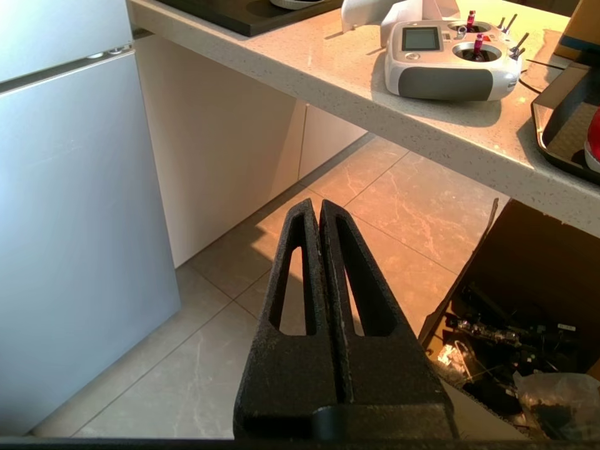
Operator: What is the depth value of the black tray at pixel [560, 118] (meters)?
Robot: 0.469 meters
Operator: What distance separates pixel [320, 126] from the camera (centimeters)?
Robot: 145.4 centimeters
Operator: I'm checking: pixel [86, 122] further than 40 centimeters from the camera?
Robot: Yes
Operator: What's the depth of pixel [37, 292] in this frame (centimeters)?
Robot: 73.9 centimeters
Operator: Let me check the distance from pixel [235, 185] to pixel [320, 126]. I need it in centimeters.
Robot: 43.8 centimeters
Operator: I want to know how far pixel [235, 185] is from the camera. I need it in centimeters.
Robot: 120.0 centimeters
